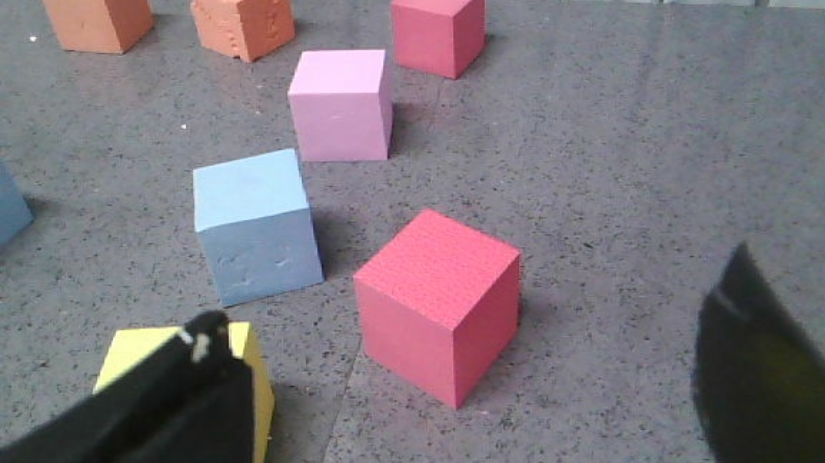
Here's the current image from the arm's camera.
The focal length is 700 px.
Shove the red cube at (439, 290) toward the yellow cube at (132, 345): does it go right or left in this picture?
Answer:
left
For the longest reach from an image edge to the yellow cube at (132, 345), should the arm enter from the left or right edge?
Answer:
right
